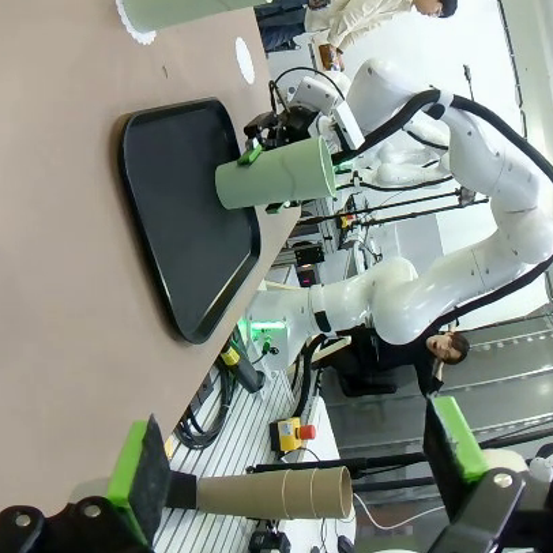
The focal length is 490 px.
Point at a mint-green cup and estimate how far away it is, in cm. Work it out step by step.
Position in the image: (296, 170)
Opposite edges: (269, 149), (279, 202)
Size in pixels = sqrt((279 - 269)**2 + (202 - 149)**2) = 54 px
True size ~ 7.3 cm
Distance from the camera = focal length * true size / size in pixels = 490 * 7.3 / 54 = 66.2 cm
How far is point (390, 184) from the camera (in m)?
2.43
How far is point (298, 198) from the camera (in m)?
0.68
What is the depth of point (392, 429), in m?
3.81
